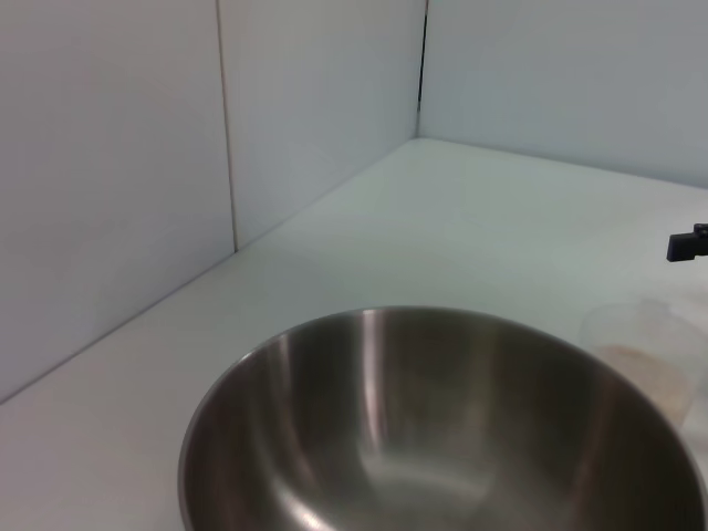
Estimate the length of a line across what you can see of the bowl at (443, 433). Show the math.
Physical size ≈ 21.7 cm
Edge pixels: (193, 418), (665, 418)
Size in the image = 665 − 193 = 472 px
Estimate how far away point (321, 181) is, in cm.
72.4
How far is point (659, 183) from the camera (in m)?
0.781
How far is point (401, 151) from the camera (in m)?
0.868
